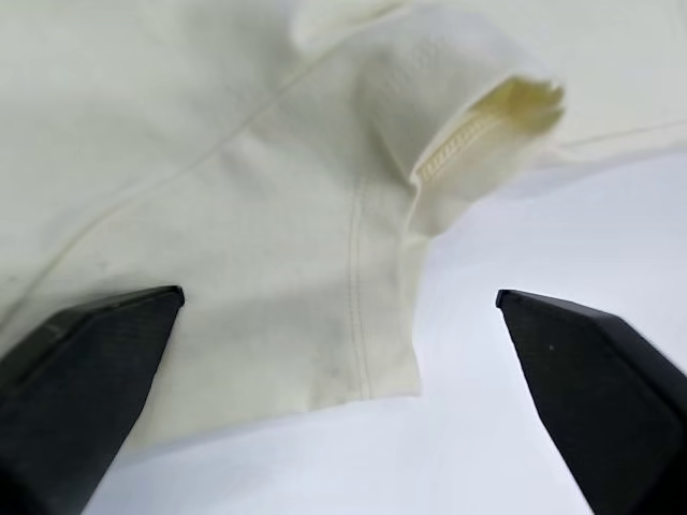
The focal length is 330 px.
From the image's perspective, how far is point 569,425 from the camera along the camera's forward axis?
70 millimetres

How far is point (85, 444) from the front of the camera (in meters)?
0.064

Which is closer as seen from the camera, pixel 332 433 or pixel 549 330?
pixel 549 330

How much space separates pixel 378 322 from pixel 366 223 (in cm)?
3.7

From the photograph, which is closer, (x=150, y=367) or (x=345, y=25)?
(x=150, y=367)

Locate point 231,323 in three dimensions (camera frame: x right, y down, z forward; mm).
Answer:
(-33, 14, 96)

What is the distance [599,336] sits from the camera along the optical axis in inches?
2.40

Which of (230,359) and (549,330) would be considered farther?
(230,359)

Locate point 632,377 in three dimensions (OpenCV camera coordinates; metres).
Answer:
(0.048, 0.017, 0.054)

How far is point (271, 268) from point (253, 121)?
45 mm

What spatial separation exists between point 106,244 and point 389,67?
0.311ft

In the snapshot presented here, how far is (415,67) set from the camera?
3.79 inches

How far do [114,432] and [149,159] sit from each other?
78mm

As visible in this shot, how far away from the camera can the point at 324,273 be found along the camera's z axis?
0.103 meters

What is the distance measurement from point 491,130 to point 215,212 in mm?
89

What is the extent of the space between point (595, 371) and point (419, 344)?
0.218ft

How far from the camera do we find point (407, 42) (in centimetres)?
9.8

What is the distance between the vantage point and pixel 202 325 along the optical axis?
9.4cm

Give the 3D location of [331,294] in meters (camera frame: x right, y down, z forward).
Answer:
(-0.004, 0.006, 0.108)

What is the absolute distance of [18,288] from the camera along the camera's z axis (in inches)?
3.47

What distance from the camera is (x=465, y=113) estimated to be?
9.8cm
